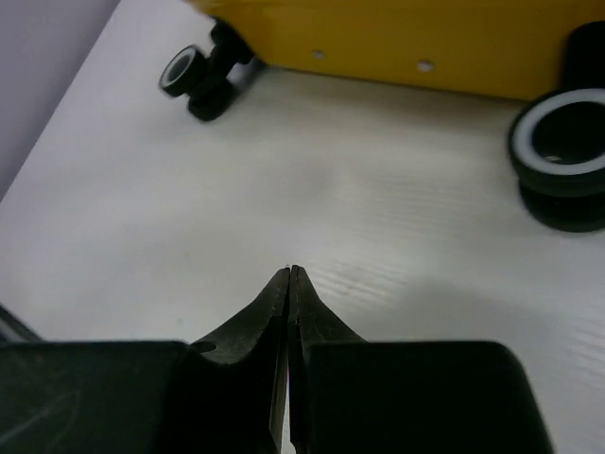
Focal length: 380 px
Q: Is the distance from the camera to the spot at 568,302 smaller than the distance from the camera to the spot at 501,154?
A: yes
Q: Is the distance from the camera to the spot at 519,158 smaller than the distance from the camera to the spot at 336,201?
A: yes
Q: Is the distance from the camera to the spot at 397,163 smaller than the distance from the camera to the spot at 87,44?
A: yes
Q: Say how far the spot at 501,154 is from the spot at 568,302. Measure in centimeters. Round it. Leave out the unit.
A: 9
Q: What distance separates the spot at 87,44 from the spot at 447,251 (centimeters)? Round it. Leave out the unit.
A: 71
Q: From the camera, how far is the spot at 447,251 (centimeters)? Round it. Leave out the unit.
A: 21
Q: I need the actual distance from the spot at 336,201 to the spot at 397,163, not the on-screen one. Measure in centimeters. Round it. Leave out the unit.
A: 5
